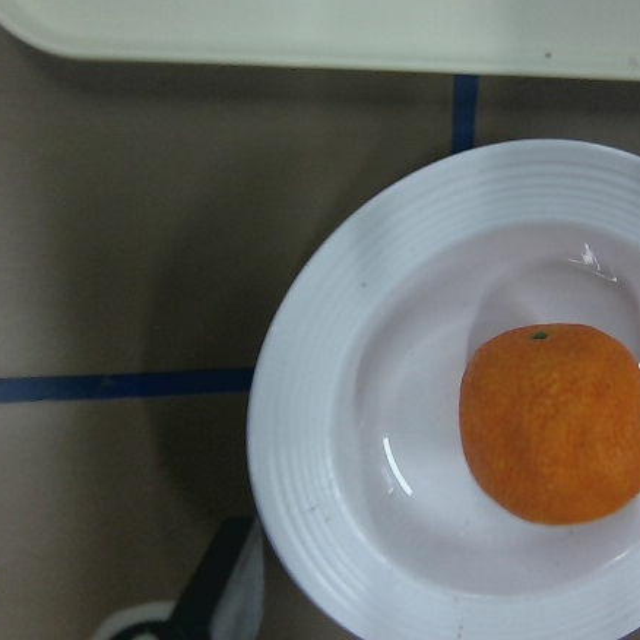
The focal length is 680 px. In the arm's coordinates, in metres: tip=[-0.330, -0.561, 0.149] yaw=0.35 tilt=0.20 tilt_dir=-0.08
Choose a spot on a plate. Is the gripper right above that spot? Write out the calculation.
Plate: pixel (503, 237)
Spot straight below the gripper: (383, 371)
Offset right in the picture ≈ 0.051 m
Offset up in the picture ≈ 0.056 m
Picture right, in the arm's axes = (cos(yaw), sin(yaw)) = (cos(0.35), sin(0.35)) = (0.939, 0.343)
Picture up, in the arm's axes = (-sin(yaw), cos(yaw)) = (-0.343, 0.939)
Move = offset right × picture right + offset up × picture up = 0.051 × (0.939, 0.343) + 0.056 × (-0.343, 0.939) = (0.029, 0.070) m
Goal = tip + move = (-0.330, -0.561) + (0.029, 0.070) = (-0.301, -0.491) m
Distance to move = √(0.029² + 0.070²) = 0.076 m
Lined up (within 0.02 m)? 0.076 ≥ 0.02, so no
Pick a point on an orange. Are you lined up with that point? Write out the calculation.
Orange: pixel (555, 402)
Spot straight below the gripper: (383, 371)
Offset right in the picture ≈ 0.058 m
Offset up in the picture ≈ -0.002 m
Picture right, in the arm's axes = (cos(yaw), sin(yaw)) = (cos(0.35), sin(0.35)) = (0.939, 0.343)
Picture up, in the arm's axes = (-sin(yaw), cos(yaw)) = (-0.343, 0.939)
Move = offset right × picture right + offset up × picture up = 0.058 × (0.939, 0.343) + (-0.002) × (-0.343, 0.939) = (0.055, 0.018) m
Goal = tip + move = (-0.330, -0.561) + (0.055, 0.018) = (-0.275, -0.543) m
Distance to move = √(0.055² + 0.018²) = 0.058 m
Lined up (within 0.02 m)? 0.058 ≥ 0.02, so no
